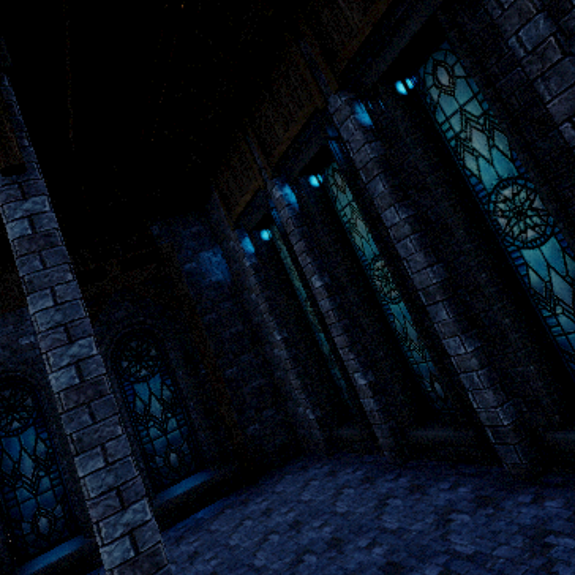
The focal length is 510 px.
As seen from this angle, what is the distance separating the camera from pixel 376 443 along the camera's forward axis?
1048 cm

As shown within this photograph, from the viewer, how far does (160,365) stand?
43.6 ft

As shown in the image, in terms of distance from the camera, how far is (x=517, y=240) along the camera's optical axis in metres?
6.12

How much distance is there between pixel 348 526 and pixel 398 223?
444cm

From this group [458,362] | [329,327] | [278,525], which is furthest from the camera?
[329,327]

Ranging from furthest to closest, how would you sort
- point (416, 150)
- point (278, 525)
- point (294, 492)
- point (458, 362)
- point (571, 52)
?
point (294, 492) > point (278, 525) > point (458, 362) > point (416, 150) > point (571, 52)

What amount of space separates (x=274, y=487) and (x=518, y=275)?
25.1 ft

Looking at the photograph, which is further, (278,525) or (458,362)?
(278,525)

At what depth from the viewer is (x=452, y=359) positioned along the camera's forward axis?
7.16 metres

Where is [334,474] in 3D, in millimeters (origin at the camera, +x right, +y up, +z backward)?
(917, -3613, -10665)

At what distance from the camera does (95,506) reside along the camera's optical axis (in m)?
4.92

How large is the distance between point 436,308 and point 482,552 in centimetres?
279

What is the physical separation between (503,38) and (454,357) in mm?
4087

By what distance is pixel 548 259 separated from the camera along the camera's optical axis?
585cm

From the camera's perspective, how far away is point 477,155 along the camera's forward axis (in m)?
6.13

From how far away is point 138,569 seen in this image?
4.92 meters

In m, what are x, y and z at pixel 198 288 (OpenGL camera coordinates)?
(-2.41, 0.07, -13.69)

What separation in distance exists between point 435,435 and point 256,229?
603cm

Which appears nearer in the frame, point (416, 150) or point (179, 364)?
point (416, 150)

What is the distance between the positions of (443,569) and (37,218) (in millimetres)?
5614

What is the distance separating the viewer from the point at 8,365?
1151 cm

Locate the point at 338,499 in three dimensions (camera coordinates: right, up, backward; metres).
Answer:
(0.86, -3.49, -9.13)
